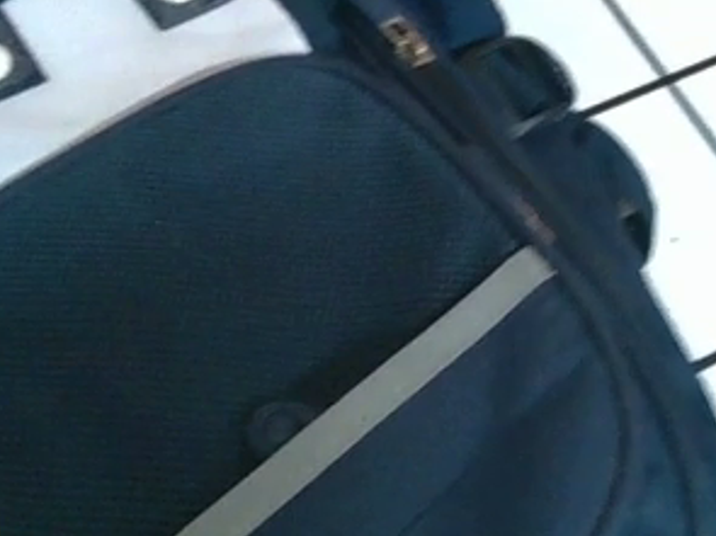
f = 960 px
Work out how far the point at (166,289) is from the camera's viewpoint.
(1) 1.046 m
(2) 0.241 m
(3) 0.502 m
(2) 0.241 m
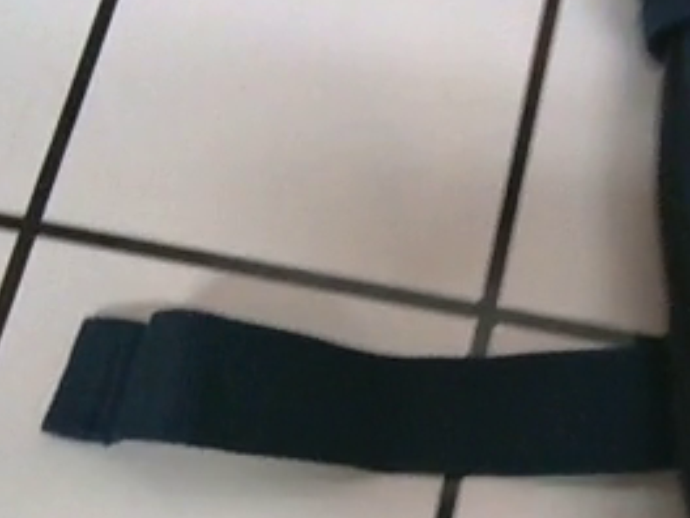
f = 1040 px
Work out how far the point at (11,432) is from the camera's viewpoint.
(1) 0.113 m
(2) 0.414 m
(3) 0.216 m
(3) 0.216 m
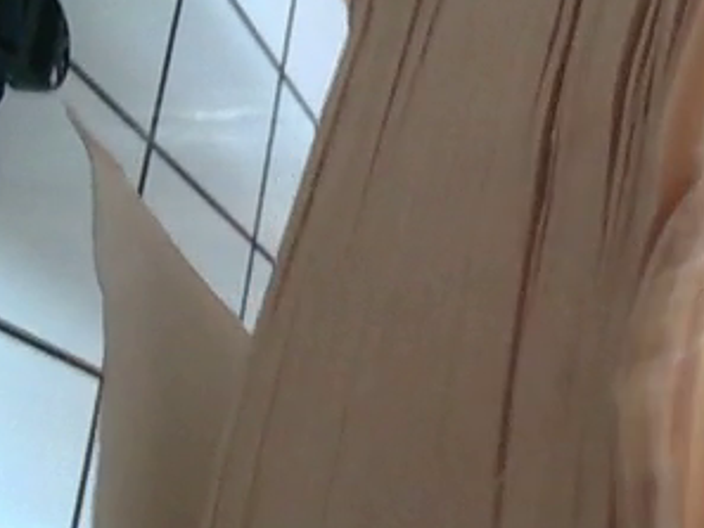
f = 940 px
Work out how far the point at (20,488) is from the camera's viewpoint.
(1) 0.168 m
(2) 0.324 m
(2) 0.324 m
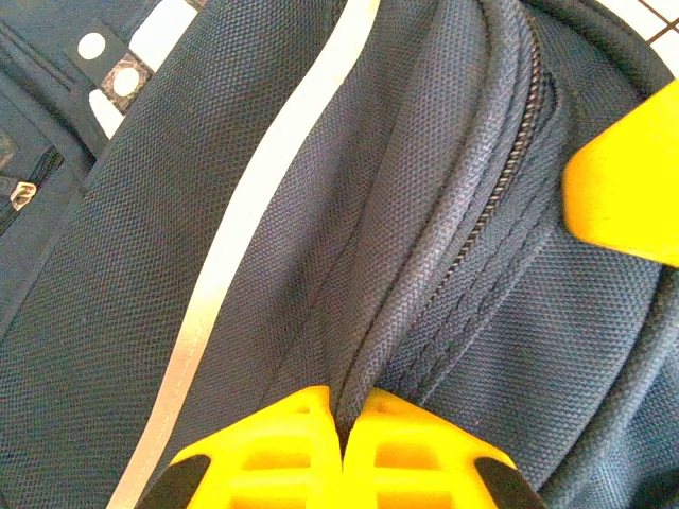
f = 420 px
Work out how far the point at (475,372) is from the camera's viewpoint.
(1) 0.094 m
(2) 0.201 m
(1) 0.094 m
